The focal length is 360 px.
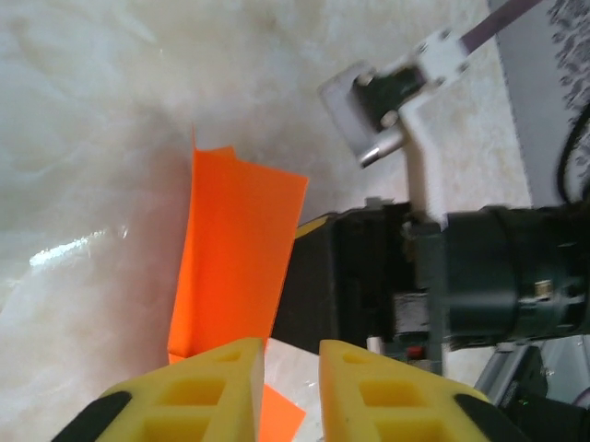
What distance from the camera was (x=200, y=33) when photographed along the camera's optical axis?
0.624 feet

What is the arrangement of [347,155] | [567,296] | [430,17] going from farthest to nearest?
[430,17], [347,155], [567,296]

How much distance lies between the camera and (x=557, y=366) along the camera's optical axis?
0.529 metres

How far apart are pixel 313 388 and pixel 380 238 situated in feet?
0.426

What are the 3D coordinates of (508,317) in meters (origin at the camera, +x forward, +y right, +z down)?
(0.135, 0.082, 0.035)

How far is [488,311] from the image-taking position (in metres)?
0.134

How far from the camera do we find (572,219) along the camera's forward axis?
0.434 ft

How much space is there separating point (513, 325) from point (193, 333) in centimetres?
12.9

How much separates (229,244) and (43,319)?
0.077 metres

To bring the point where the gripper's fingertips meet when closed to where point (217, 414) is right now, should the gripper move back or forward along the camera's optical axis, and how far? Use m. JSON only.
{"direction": "back", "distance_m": 0.035}

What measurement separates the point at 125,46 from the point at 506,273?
187mm

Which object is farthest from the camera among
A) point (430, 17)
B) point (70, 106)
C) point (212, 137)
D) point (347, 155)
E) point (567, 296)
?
point (430, 17)

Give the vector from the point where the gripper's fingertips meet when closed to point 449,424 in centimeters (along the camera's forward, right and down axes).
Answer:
(-3.8, 2.4, -0.3)

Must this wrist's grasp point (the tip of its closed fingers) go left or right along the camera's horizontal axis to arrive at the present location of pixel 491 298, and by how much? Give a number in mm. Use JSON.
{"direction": "right", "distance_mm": 74}

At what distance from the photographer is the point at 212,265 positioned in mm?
151

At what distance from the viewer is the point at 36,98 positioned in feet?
0.466

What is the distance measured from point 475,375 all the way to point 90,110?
0.405 m

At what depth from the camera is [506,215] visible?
0.456ft

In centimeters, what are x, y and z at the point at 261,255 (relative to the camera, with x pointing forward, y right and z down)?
(14.0, -1.1, 1.2)

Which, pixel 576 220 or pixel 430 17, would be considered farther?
pixel 430 17

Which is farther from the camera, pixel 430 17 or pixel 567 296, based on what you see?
pixel 430 17

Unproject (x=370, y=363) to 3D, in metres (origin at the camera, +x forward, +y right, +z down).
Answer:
(0.077, 0.017, 0.029)

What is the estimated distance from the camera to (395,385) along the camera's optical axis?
0.233 ft

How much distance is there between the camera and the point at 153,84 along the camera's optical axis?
0.173 m

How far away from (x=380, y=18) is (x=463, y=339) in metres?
0.266

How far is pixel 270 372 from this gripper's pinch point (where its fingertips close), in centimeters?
12.3

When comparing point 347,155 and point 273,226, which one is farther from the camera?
point 347,155
